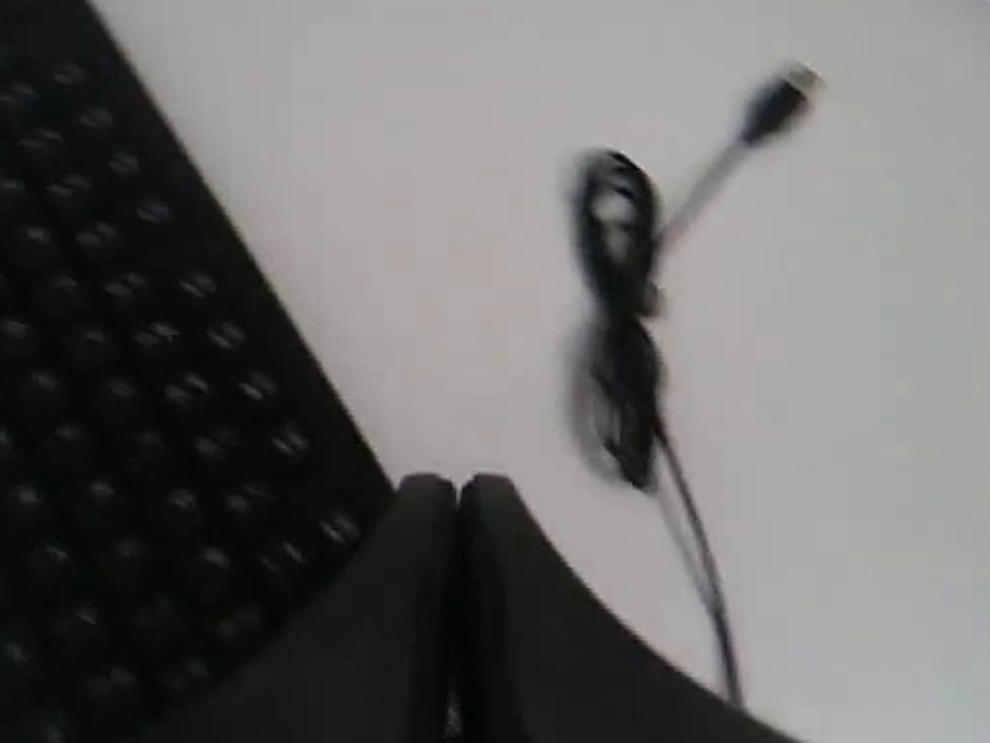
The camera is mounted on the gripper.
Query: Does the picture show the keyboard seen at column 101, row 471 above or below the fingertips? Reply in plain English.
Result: In the picture, the keyboard seen at column 101, row 471 is above the fingertips.
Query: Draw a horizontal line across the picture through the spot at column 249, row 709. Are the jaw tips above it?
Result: Yes.
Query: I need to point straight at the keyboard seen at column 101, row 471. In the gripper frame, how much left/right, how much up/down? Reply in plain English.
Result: Move 102 mm left and 67 mm down.
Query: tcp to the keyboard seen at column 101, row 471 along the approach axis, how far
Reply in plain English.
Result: Close to 153 mm.
